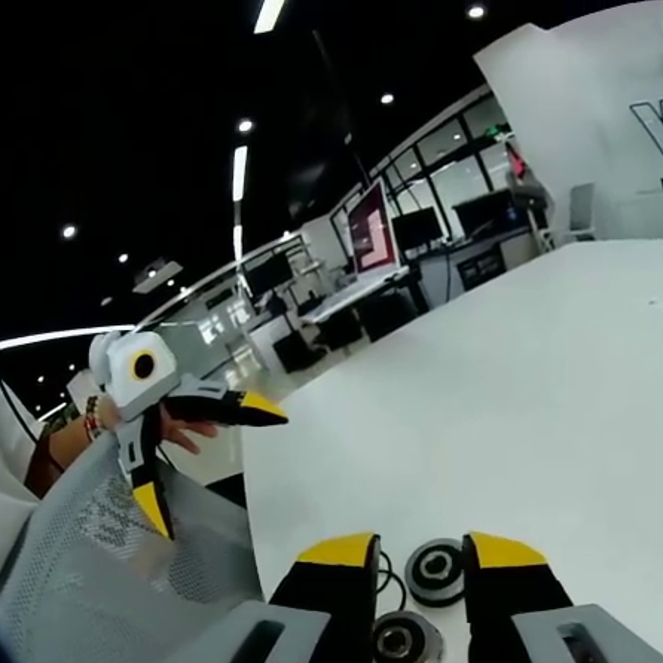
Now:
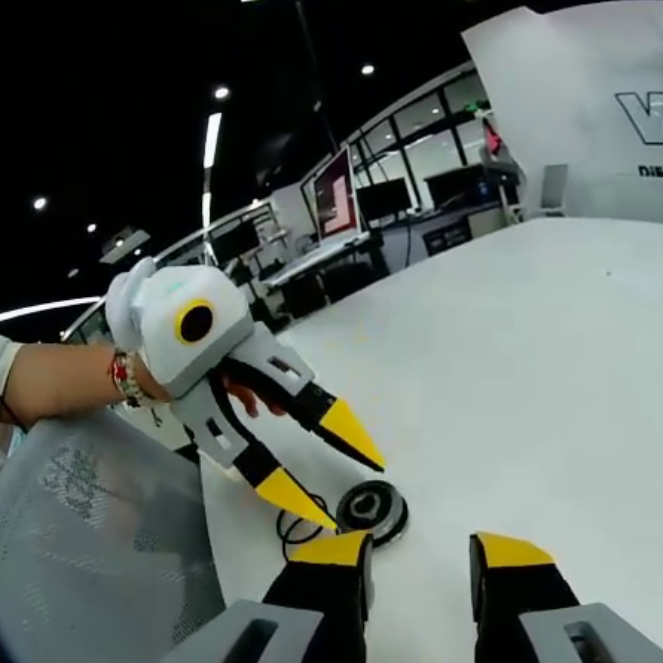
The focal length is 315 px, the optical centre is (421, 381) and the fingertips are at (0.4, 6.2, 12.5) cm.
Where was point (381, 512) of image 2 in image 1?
[452, 573]
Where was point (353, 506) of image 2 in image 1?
[423, 566]
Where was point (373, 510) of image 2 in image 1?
[445, 571]
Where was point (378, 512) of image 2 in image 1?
[449, 573]
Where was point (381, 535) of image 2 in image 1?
[452, 595]
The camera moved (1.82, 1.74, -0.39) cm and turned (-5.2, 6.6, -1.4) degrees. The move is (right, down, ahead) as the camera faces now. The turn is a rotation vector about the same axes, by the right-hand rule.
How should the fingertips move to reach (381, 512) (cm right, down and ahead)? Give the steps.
Same point in image 1: (452, 573)
Lens distortion: too large to triangulate
Estimated depth ≈ 16.5 cm
Right of the camera ≈ -2.3 cm
Down from the camera ≈ 7.3 cm
Offset = (right, down, depth) - fingertips = (-2.3, 7.3, 16.5) - (0.4, 6.2, 12.5) = (-2.7, 1.1, 4.0) cm
Between the fingers? no
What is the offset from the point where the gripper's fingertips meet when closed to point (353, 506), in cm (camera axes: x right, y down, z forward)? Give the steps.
Same point in image 1: (423, 566)
Lens distortion: too large to triangulate
Estimated depth ≈ 17.3 cm
Right of the camera ≈ -4.1 cm
Down from the camera ≈ 7.4 cm
Offset = (right, down, depth) - fingertips = (-4.1, 7.4, 17.3) - (0.4, 6.2, 12.5) = (-4.5, 1.2, 4.8) cm
Between the fingers? no
